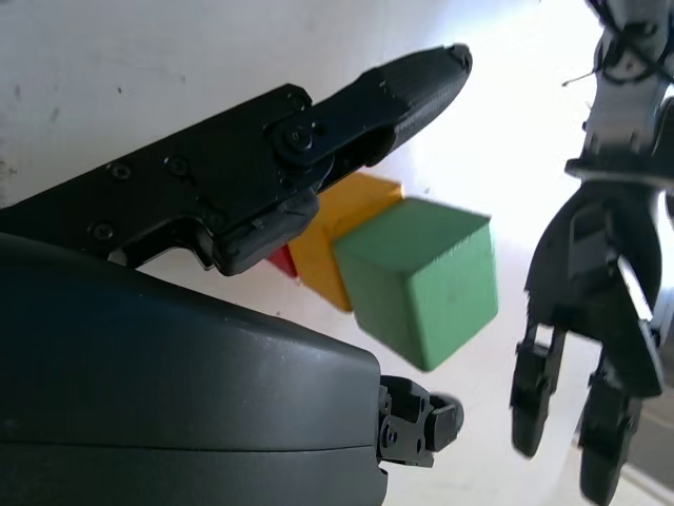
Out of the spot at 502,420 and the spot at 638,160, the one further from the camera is the spot at 502,420.
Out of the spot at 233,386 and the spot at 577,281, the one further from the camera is the spot at 577,281.
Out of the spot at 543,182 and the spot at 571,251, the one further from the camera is the spot at 543,182.
